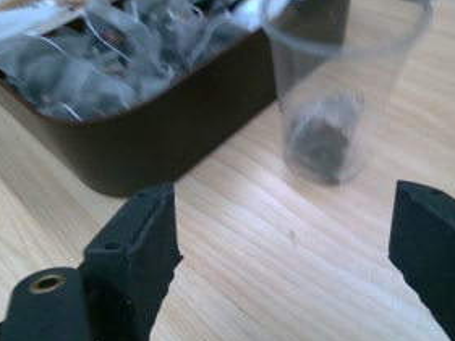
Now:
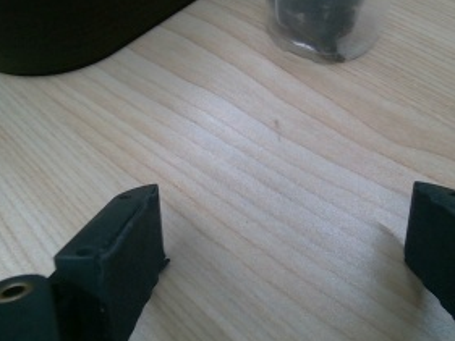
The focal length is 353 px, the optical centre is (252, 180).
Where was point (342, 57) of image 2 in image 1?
[337, 179]
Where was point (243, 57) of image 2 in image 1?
[268, 181]
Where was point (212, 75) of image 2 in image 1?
[247, 195]
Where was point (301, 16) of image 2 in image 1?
[308, 158]
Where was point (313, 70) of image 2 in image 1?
[317, 191]
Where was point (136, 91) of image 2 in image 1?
[196, 208]
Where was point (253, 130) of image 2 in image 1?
[276, 238]
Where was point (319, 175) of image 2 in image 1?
[321, 271]
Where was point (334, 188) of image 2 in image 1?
[331, 281]
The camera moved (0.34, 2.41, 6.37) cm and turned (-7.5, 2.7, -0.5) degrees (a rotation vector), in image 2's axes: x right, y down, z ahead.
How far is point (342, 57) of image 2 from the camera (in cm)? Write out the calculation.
In image 1: (337, 179)
Lens distortion: small
Without the rotation = (337, 179) rotated by (7.5, -2.7, 0.5) degrees = (320, 133)
Shift in y = 133 - 57 = 76 px
Pixels from centre = 133 - 180 = -47 px
Depth = (focal length × move down - pixels from centre × move ahead) / shift = (353 × 2.41 - (-47) × 6.37) / 76 = (850.73 - (-299.39)) / 76 = 1150.12 / 76 = 15.1 cm
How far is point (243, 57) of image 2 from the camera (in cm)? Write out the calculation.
In image 1: (268, 181)
Lens distortion: small
Without the rotation = (268, 181) rotated by (7.5, -2.7, 0.5) degrees = (252, 135)
Shift in y = 135 - 57 = 78 px
Pixels from centre = 135 - 180 = -45 px
Depth = (focal length × move down - pixels from centre × move ahead) / shift = (353 × 2.41 - (-45) × 6.37) / 78 = (850.73 - (-286.65)) / 78 = 1137.38 / 78 = 14.6 cm
